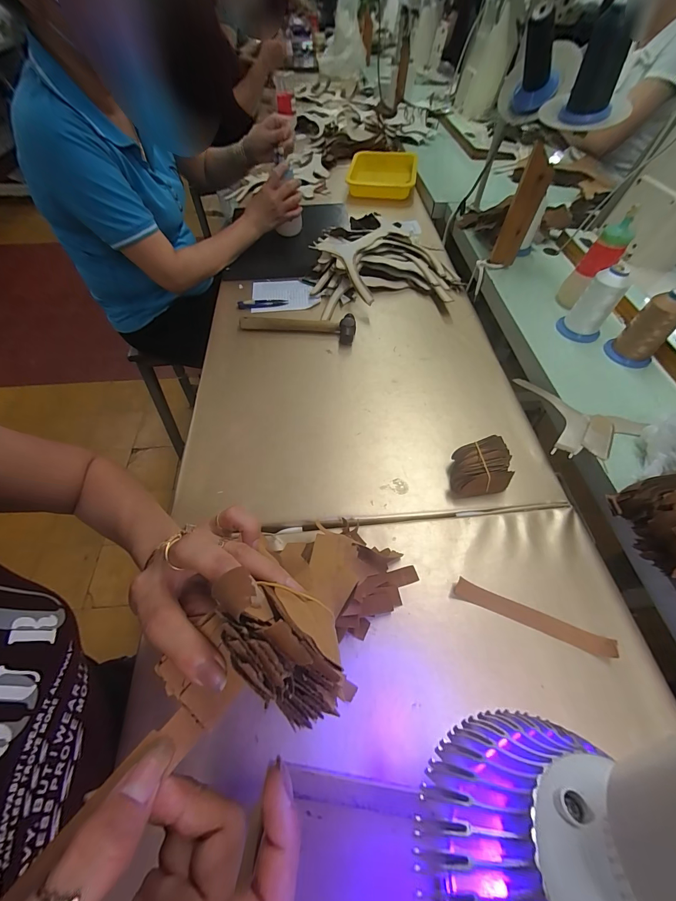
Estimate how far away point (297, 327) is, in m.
0.60
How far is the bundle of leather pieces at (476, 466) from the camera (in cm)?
43.9
